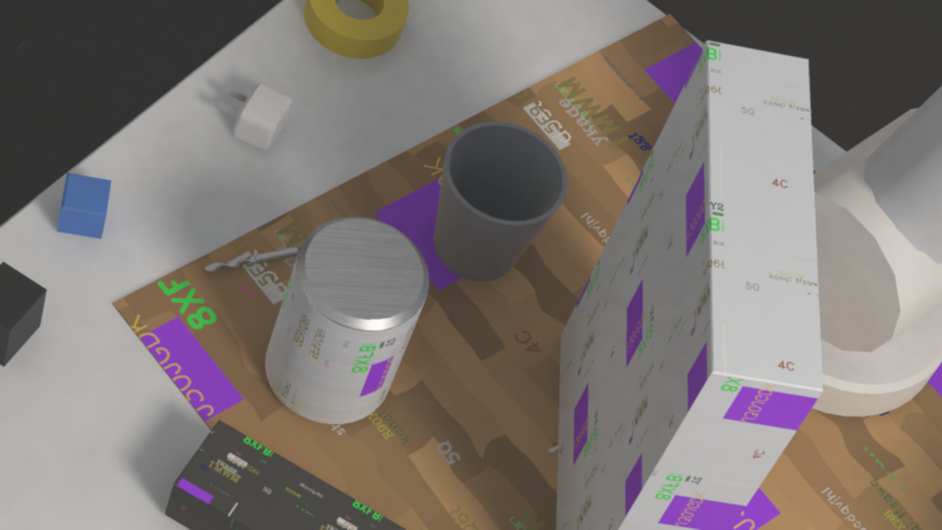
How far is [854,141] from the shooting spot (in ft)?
8.55

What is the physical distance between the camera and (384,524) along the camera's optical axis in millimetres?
1398

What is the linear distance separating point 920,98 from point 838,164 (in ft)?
3.96

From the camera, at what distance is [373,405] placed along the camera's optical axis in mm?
1467

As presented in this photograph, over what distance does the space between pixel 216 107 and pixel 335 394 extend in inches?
9.22

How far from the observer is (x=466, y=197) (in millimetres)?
1562

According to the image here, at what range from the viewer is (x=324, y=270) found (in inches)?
54.85

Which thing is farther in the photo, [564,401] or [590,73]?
[590,73]

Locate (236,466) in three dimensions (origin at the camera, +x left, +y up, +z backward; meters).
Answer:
(0.127, -0.109, -1.397)

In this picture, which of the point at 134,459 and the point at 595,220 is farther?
the point at 595,220

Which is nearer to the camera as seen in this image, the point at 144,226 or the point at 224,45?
the point at 144,226

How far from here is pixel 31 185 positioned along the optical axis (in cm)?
234.4

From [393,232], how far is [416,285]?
0.04 meters

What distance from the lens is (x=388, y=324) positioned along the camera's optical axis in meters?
1.39

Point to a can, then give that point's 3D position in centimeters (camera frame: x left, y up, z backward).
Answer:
[346,319], at (6.7, -2.9, -138.1)

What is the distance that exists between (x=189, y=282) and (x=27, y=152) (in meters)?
0.90

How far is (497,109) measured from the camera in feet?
5.34

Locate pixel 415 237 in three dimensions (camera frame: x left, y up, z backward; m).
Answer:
(0.034, 0.017, -1.557)
